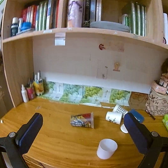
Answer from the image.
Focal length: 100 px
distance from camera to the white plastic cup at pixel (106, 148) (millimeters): 272
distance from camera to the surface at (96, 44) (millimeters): 578
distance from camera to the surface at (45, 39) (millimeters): 613
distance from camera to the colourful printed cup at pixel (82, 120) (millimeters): 436
